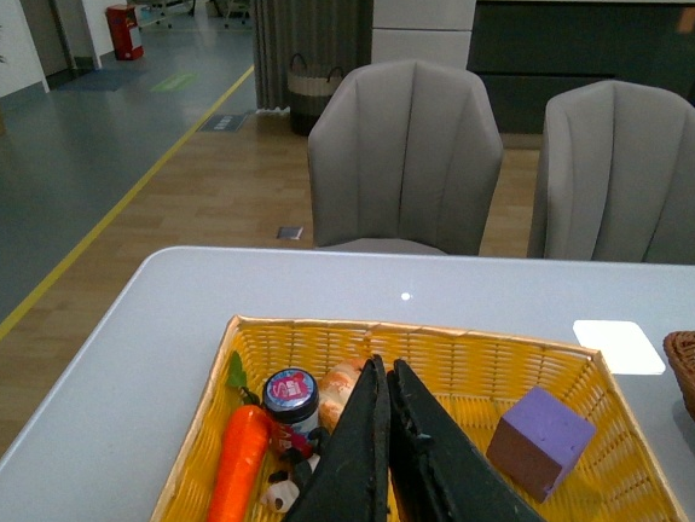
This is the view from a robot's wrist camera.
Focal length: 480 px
Input: Which is nearest the camera out of the point at [324, 406] and the point at [359, 100]?
Output: The point at [324, 406] is closer.
Input: How far do you reckon the point at [266, 471] is from the point at [289, 494], in cm? Round it.
Output: Close to 5 centimetres.
Input: Q: distance between the point at [359, 100] and the point at [348, 150], in cm? Round it.
Output: 10 centimetres
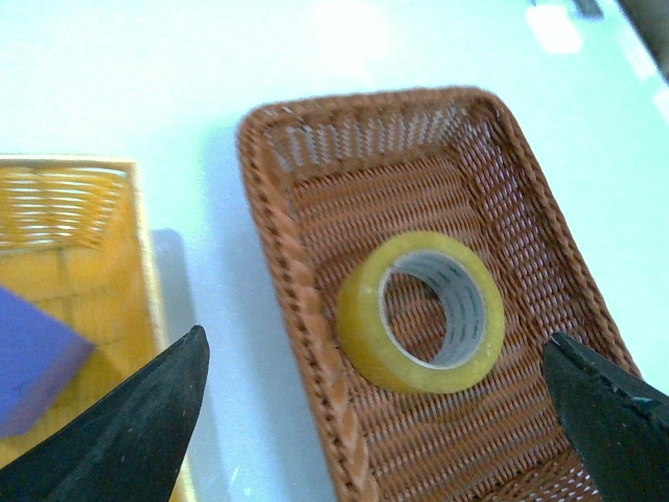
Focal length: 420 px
Input: Which is nearest the camera out of the point at [267, 169] and the point at [586, 63]?
Output: The point at [267, 169] is closer.
Input: How far do you reckon the point at [280, 378] is from the point at [381, 360], in cm? Round it.
Output: Close to 8 centimetres.
Input: Q: distance between the point at [442, 71] and the point at [267, 169], in cm? Round it.
Output: 28 centimetres
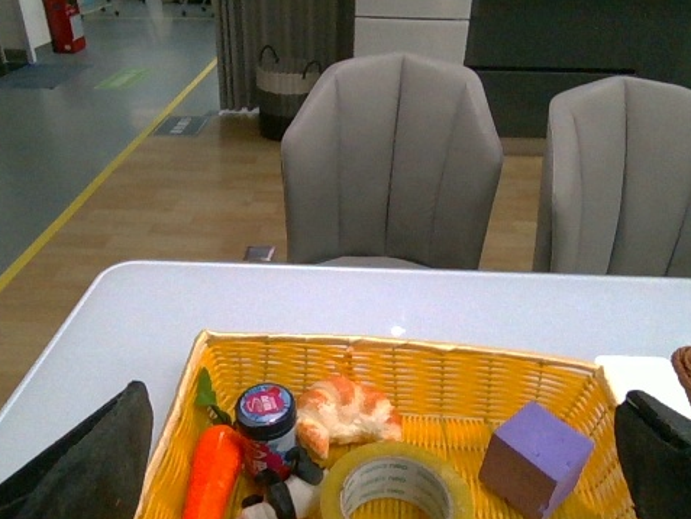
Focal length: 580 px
Input: Which is nearest the camera out of the point at [520, 490] and the point at [283, 374]?
Output: The point at [520, 490] is closer.
Input: How far do you reckon the point at [451, 70] is from the point at [467, 106], in cm? Round it.
Output: Close to 7 centimetres.
Input: Q: distance between the point at [671, 518] and the point at [477, 474], in cm? Round it.
Output: 43 centimetres
